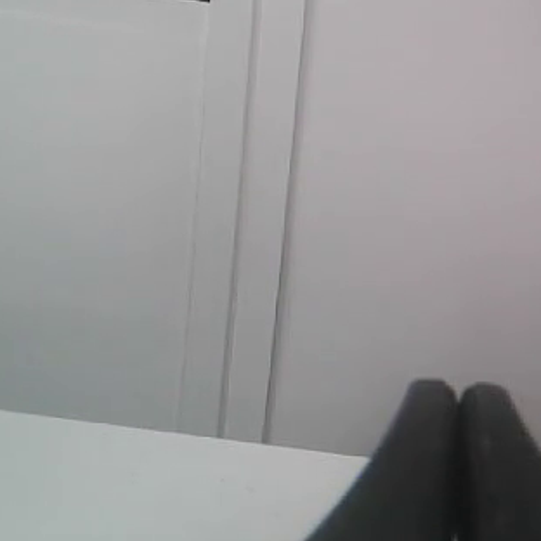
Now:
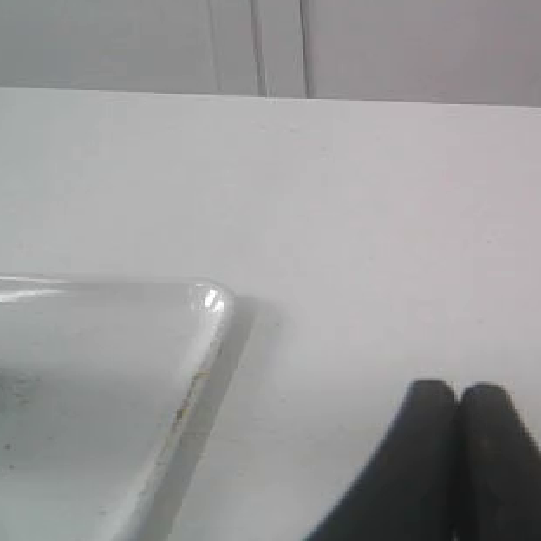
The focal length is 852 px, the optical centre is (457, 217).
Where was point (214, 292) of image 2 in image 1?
out of view
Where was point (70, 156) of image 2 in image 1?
[49, 509]
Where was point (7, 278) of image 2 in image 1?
out of view
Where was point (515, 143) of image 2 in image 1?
hidden
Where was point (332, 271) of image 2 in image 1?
out of view
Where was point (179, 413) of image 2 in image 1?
out of view
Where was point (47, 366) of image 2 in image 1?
out of view
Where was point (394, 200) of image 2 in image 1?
out of view
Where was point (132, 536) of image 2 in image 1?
out of view
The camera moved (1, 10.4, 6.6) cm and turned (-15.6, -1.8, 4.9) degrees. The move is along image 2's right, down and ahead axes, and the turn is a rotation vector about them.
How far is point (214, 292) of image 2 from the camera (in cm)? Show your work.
In image 1: out of view, so can't triangulate
Estimated depth ~ 46.1 cm
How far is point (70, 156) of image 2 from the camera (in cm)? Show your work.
In image 1: (49, 509)
Lens distortion: too large to triangulate
Estimated depth ~ 62.5 cm
